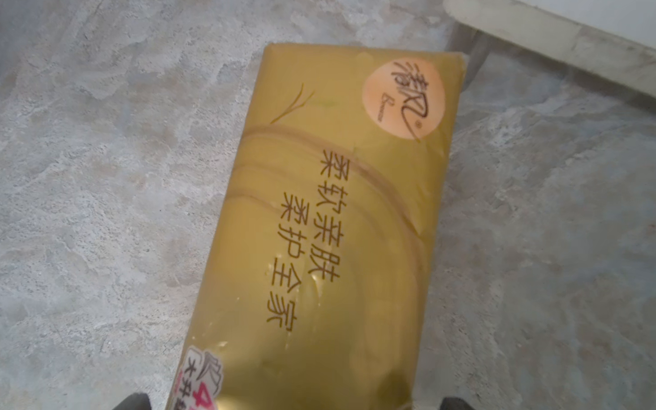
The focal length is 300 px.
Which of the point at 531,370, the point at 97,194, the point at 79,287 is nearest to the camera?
the point at 531,370

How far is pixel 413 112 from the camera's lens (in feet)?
0.40

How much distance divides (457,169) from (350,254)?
0.12 meters

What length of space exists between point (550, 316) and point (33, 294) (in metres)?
0.32

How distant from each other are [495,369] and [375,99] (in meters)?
0.14

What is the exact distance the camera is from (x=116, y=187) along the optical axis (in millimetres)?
206

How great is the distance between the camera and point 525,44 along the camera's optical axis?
5.94 inches

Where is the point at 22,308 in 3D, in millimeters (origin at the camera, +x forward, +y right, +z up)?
(181, -214, -67)

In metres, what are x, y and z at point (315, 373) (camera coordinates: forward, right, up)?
(0.090, -0.004, -0.049)

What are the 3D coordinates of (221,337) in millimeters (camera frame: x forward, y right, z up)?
(93, -36, -41)

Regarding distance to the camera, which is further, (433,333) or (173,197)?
(173,197)

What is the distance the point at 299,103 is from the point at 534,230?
0.15m

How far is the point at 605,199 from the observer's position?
186 millimetres

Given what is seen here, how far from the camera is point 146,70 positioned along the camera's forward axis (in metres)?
0.24

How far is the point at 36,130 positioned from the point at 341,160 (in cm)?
27.0

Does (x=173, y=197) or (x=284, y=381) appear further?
(x=173, y=197)

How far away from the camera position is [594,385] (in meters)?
0.16

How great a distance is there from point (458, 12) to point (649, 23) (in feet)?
0.22

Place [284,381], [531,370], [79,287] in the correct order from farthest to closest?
1. [79,287]
2. [531,370]
3. [284,381]

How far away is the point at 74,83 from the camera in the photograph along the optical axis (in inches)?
9.31

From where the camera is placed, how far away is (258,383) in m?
0.09

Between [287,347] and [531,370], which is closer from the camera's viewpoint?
[287,347]

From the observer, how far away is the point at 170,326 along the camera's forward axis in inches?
6.86
